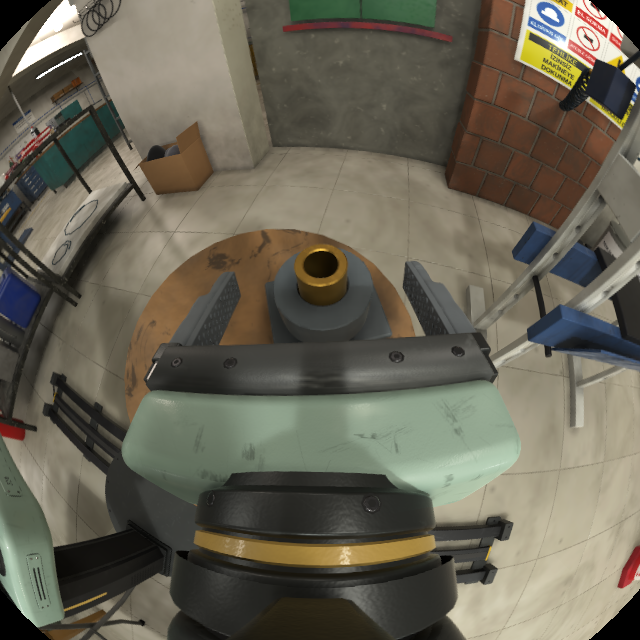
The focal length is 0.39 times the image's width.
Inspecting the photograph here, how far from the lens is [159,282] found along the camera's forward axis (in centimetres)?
104.7

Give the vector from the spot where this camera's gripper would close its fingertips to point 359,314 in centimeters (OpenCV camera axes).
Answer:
(3.1, 2.3, 3.1)

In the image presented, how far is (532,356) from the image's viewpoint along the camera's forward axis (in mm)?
781

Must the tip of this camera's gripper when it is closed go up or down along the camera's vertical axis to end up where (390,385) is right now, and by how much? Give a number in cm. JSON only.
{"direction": "down", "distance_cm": 4.5}

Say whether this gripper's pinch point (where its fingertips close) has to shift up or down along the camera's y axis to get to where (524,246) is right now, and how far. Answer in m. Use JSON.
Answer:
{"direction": "up", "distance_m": 0.153}

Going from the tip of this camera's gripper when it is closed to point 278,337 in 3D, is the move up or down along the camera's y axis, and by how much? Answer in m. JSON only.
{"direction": "down", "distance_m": 0.044}

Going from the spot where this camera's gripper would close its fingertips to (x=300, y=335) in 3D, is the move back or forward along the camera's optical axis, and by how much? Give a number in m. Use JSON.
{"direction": "forward", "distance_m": 0.051}

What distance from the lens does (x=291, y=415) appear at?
0.06m

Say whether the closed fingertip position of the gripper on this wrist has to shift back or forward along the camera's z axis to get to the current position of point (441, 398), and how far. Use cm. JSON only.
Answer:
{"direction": "back", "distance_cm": 10.4}

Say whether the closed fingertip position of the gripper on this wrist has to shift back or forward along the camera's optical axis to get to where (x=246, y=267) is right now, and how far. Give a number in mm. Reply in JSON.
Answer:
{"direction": "forward", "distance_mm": 118}

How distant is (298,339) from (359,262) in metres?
0.09

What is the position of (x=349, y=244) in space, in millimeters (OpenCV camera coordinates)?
(128, -328, 1056)

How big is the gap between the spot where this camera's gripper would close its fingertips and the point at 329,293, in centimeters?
2.5

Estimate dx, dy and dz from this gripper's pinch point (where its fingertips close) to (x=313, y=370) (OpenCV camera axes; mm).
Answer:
(-2, 42, -92)

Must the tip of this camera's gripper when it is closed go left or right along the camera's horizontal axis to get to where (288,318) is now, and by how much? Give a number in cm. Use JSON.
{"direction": "left", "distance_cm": 2.4}

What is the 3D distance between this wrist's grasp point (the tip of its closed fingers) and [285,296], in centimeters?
5.1

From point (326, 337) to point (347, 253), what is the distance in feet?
0.25

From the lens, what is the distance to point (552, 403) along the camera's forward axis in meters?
0.69

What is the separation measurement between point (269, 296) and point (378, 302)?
0.357 ft

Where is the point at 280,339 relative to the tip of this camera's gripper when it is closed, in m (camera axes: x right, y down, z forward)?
(-0.036, 0.045, 0.069)
